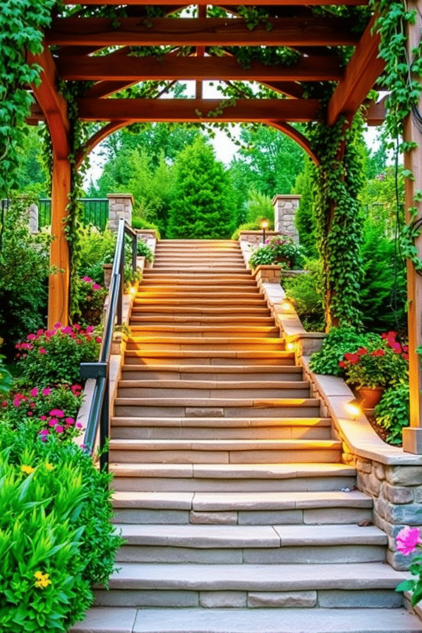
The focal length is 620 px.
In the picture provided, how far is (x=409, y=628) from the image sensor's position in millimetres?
2831

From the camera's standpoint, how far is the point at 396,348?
5087mm

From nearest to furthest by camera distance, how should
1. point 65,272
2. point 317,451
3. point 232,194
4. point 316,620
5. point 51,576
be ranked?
point 51,576 → point 316,620 → point 317,451 → point 65,272 → point 232,194

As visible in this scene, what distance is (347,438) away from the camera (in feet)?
13.6

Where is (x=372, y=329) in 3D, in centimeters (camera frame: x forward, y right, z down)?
(654, 167, 14)

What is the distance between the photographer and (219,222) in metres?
15.2

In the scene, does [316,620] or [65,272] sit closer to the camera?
[316,620]

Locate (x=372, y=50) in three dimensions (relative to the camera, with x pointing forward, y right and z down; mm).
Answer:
(4736, 1228, -2022)

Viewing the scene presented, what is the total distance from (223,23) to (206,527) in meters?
3.96

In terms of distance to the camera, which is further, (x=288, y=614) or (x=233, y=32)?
(x=233, y=32)

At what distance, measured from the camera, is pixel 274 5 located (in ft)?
16.0

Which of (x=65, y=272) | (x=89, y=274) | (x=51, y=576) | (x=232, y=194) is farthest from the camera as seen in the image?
(x=232, y=194)

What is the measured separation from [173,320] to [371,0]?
151 inches

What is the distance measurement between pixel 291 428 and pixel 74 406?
5.27 feet

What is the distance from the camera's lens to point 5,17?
319 cm

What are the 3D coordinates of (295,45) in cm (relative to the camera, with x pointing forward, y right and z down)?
(510, 70, -223)

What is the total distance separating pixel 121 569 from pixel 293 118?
4.75m

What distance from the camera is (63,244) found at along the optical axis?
20.1 ft

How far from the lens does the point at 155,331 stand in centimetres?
635

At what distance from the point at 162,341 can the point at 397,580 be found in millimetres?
3429

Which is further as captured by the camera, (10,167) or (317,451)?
(317,451)

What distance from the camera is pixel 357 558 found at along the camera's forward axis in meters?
3.36

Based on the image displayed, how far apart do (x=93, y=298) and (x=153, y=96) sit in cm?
239
